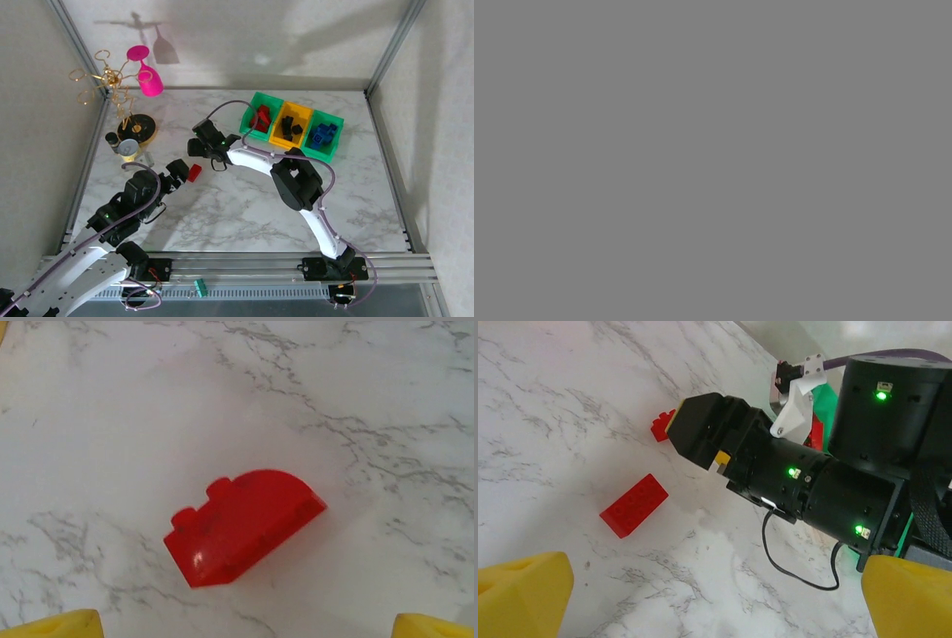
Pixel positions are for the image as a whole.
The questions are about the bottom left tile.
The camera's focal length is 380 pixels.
> Across and up/down, how far is the curved red brick @ 243,526 from where the TCP is pointing (inches)? Return JSON. Positive means left and down.
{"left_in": 0.1, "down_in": -0.5}
> What distance is the curved red brick @ 243,526 from the camera at (inches)? Return JSON.
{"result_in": 4.5}
